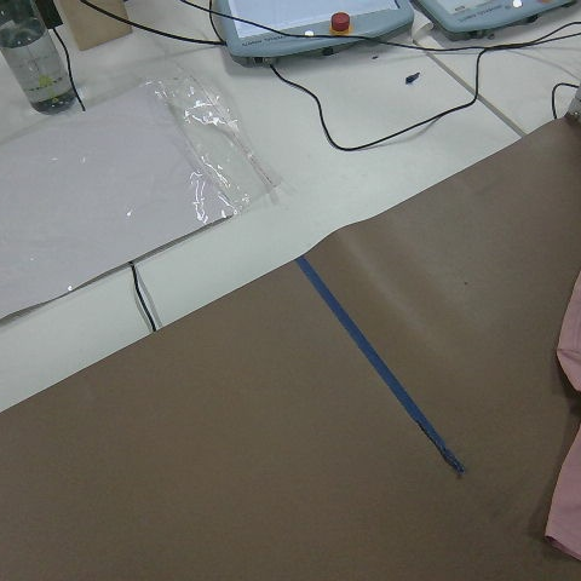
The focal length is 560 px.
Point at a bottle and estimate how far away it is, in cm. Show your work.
Pixel: (26, 55)
Edges: (6, 62), (52, 39)
Apparent span = √((52 - 6)² + (62 - 39)²) = 51 px
True span ≈ 7.1 cm
Distance = focal length · true span / apparent span = 560 · 7.1 / 51 = 78.0 cm
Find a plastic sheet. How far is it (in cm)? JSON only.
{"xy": [80, 182], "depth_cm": 75.7}
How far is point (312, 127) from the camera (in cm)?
81.4
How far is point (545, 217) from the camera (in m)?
0.585
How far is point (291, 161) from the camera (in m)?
0.781
